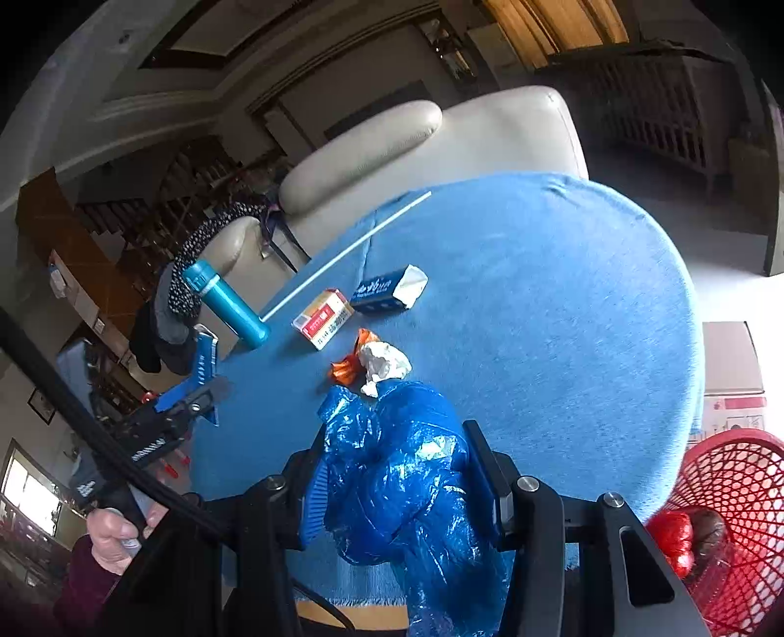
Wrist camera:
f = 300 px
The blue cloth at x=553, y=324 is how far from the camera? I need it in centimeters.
~25.6 cm.
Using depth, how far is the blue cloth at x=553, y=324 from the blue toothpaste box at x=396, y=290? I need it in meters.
~0.193 m.
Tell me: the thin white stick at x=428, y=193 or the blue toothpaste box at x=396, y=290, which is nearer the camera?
The blue toothpaste box.
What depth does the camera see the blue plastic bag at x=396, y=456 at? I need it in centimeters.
~8.4 cm.
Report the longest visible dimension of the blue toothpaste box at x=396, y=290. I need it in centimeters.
~10.9 cm.
